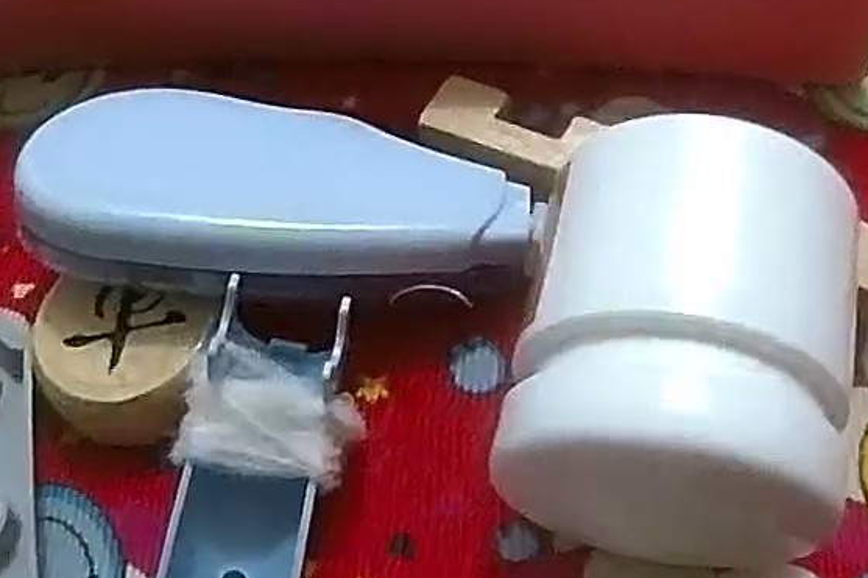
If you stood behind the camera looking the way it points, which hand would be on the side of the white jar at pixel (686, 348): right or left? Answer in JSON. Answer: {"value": "right"}
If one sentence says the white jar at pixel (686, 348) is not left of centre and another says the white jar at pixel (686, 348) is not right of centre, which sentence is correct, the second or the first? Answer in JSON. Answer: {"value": "the first"}
